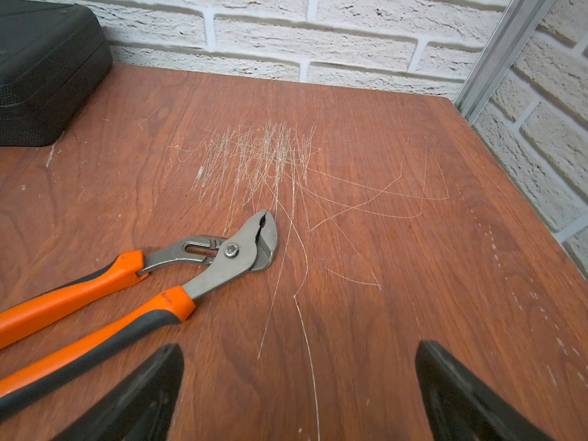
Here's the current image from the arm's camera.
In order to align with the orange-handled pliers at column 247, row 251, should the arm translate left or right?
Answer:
Left.
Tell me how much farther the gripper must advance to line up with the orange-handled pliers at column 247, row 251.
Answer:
0.083 m.
